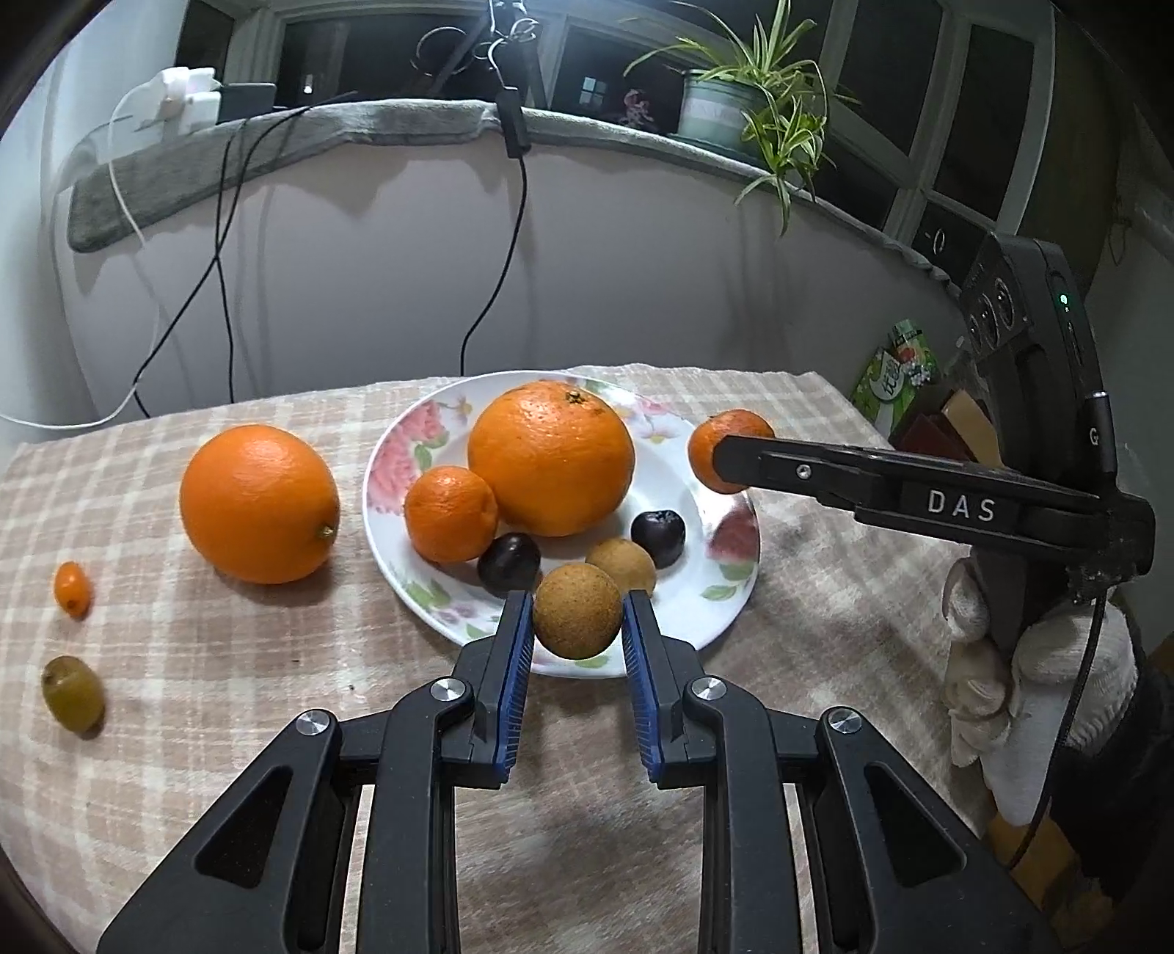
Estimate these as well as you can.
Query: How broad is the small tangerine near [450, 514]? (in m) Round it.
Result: 0.03 metres.
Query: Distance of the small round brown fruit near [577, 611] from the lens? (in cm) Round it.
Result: 11 centimetres.
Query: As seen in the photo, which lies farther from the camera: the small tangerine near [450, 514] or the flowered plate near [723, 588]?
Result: The flowered plate.
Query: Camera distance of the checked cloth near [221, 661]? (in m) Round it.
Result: 0.13 metres.
